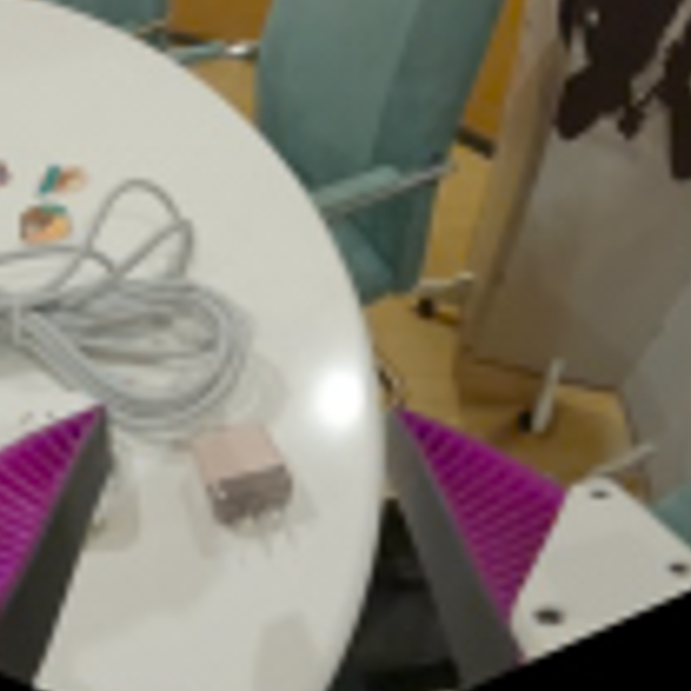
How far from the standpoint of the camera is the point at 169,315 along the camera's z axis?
1.227 ft

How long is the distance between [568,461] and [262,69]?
42.87 inches

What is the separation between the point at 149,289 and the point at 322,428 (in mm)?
133

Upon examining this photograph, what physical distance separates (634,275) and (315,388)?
3.165ft

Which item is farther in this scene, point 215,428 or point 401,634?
point 401,634

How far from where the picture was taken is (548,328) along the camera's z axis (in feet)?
4.069

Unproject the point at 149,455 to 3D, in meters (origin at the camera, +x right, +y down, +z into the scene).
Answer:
(-0.105, 0.065, 0.308)

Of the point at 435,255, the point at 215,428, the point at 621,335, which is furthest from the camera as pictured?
the point at 435,255

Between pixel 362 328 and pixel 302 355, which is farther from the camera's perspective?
pixel 362 328

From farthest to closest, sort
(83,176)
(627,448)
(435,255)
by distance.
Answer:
(435,255) > (627,448) > (83,176)

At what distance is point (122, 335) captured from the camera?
0.352 m

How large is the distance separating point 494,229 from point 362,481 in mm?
1014

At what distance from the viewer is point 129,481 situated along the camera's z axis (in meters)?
0.293

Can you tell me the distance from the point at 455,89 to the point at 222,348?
0.622m

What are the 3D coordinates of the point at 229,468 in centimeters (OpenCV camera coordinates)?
(-5.4, 6.2, 27.8)

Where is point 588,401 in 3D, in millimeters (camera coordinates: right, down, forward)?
(611, 171, 1379)

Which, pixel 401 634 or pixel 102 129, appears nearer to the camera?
pixel 401 634

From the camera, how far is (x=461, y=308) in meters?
1.471

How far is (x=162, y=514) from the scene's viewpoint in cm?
28.5

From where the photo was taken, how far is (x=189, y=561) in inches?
10.67

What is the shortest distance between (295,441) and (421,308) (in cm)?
122.4

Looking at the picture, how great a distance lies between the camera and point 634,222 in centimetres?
100.3

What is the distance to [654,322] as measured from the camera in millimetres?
1168
